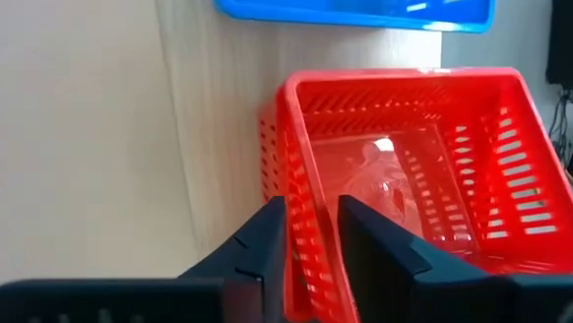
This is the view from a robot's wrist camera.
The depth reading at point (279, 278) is 3 in.
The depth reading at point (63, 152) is 10 in.
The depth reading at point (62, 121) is 10 in.
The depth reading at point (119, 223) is 11 in.
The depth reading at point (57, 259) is 11 in.
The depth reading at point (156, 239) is 12 in.
